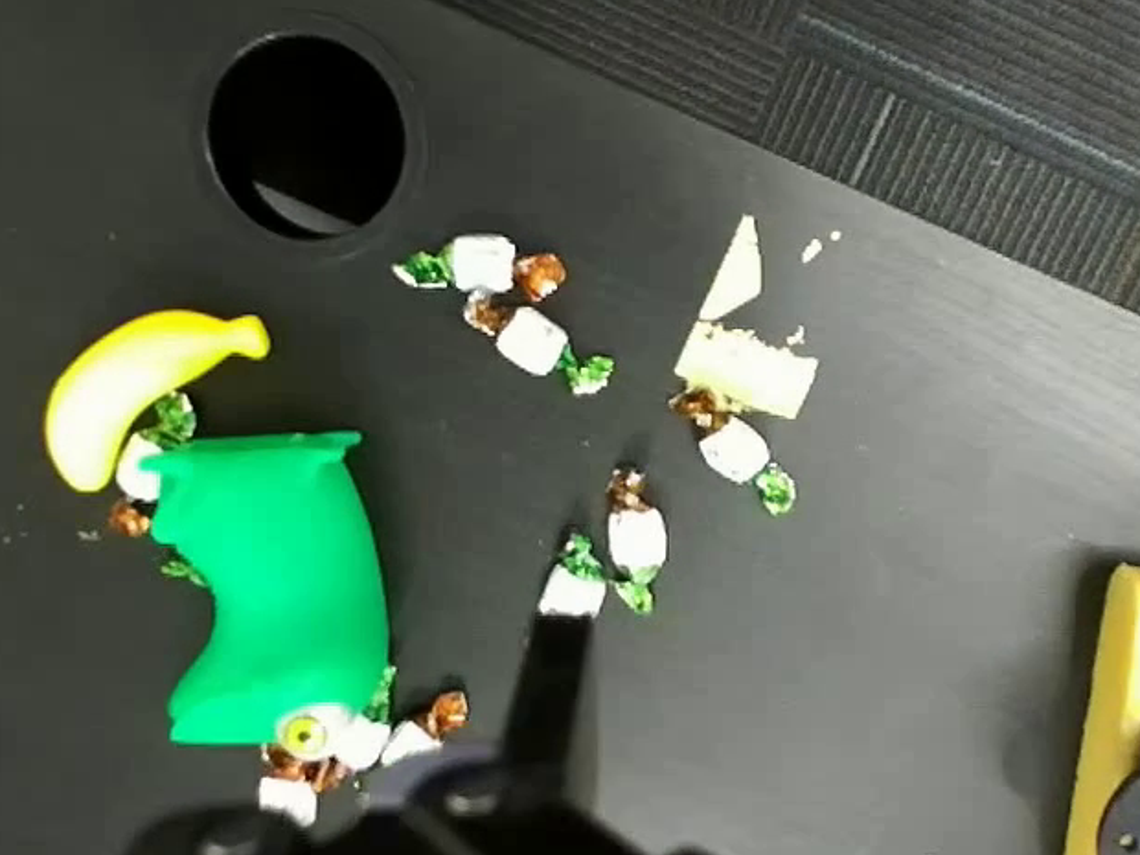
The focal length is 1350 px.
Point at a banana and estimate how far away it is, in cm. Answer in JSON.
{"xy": [100, 390], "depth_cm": 49.8}
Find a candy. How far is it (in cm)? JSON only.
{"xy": [133, 471], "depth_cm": 51.7}
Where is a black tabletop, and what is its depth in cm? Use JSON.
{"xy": [951, 453], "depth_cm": 52.1}
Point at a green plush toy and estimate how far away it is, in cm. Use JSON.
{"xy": [298, 581], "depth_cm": 48.4}
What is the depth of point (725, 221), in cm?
50.0
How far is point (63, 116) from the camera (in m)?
0.493
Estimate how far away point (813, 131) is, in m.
1.237
